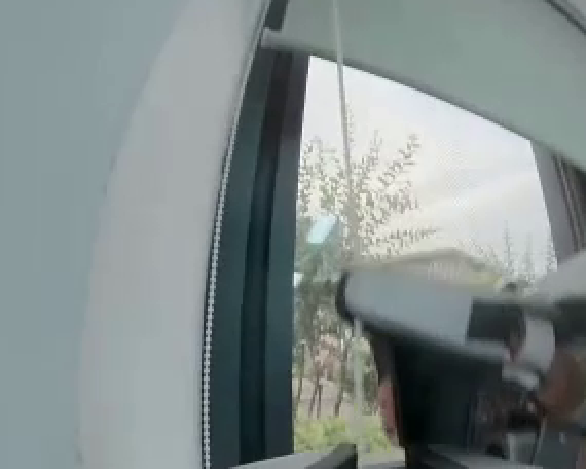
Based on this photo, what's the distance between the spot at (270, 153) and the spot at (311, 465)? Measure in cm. Approximately 36.8 cm.
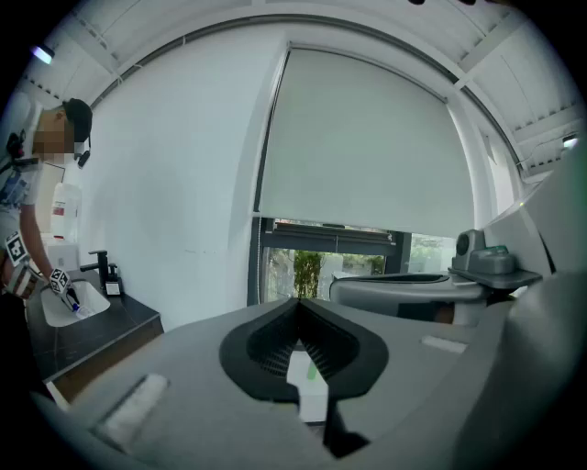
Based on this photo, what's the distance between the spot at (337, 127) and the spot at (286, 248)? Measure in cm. Approximately 64.3 cm.
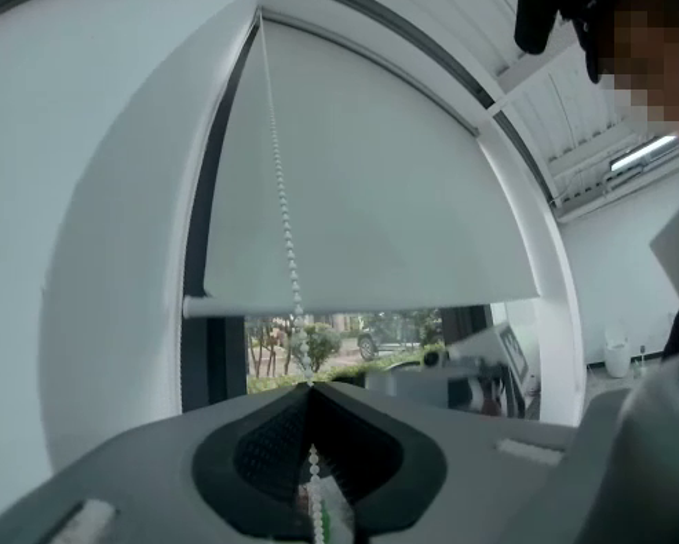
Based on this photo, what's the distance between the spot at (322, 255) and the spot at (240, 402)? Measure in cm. Approximately 23.1 cm.
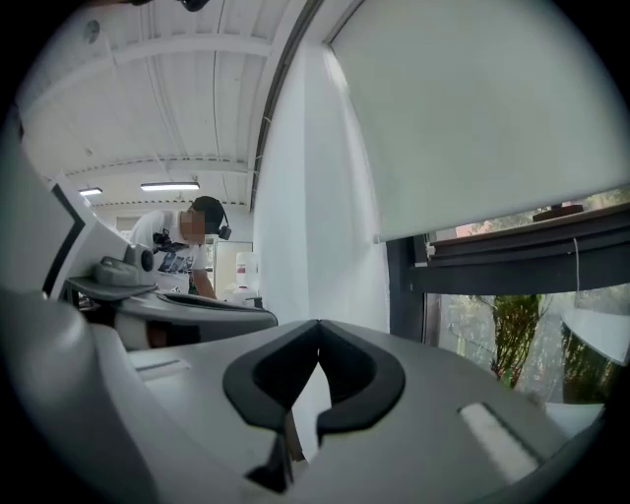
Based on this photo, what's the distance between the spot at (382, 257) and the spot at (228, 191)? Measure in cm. Approximately 370.7 cm.
